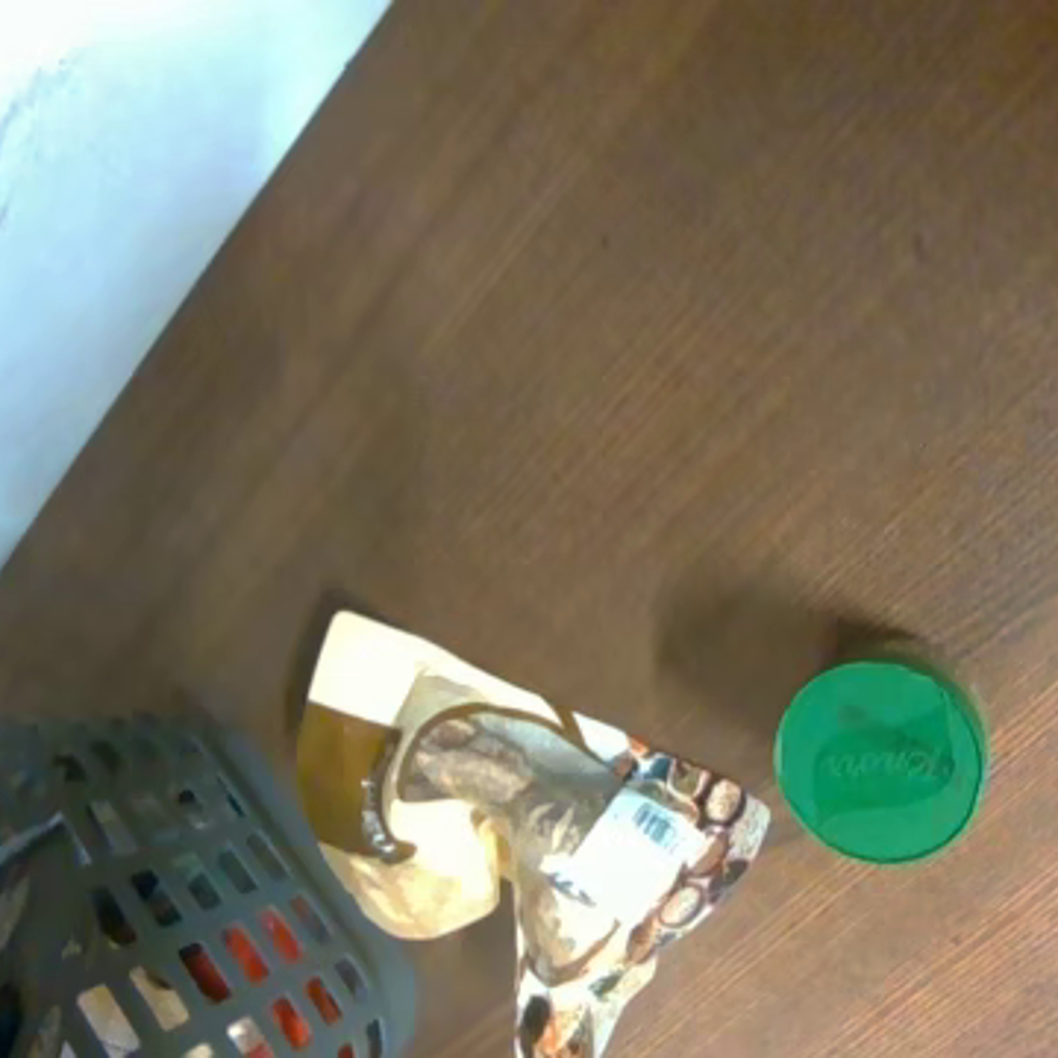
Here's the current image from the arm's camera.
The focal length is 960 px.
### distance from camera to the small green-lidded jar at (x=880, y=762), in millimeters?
306

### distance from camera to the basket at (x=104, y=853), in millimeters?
377

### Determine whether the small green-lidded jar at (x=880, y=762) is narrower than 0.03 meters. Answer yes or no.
no

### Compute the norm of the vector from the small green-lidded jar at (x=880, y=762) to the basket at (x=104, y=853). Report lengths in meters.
0.300

